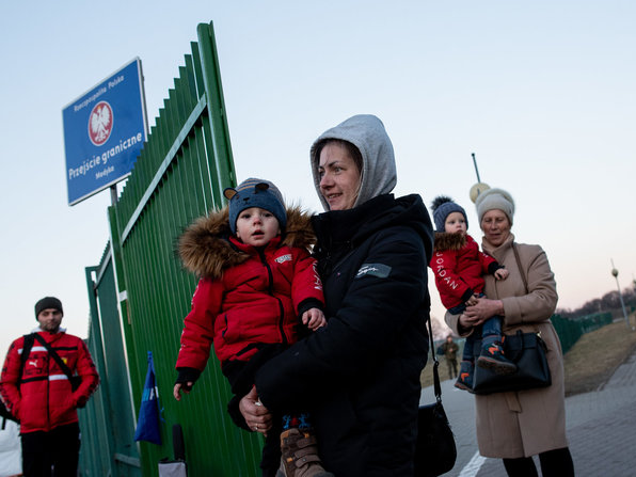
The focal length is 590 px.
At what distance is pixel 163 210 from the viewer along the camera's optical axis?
4.15 meters

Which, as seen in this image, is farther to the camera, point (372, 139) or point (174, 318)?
point (174, 318)

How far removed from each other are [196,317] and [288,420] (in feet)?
1.84

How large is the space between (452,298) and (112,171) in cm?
449

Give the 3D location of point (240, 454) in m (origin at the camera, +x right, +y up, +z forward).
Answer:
(-0.41, -1.15, 3.13)

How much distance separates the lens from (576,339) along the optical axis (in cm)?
3519

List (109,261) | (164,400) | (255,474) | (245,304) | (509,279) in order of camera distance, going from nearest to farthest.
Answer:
1. (245,304)
2. (255,474)
3. (509,279)
4. (164,400)
5. (109,261)

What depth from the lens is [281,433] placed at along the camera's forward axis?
6.24 ft

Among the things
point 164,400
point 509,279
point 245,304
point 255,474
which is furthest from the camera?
point 164,400

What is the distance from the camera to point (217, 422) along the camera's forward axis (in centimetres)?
340

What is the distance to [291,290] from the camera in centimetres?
219

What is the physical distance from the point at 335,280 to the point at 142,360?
12.1ft

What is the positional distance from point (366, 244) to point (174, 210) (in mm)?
2243

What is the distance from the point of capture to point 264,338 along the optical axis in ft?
6.63

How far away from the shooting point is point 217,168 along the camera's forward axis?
9.70 feet

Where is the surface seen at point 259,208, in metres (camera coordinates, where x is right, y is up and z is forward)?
(-0.24, 0.12, 2.40)

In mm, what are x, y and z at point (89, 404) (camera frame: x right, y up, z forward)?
(-3992, -2902, 10148)

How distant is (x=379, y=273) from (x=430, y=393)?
48.6 feet

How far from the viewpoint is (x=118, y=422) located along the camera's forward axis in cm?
687

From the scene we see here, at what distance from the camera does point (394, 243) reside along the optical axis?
1.87m

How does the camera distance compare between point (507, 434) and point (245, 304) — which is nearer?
point (245, 304)

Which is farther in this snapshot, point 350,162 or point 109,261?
point 109,261

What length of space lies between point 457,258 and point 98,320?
5555mm
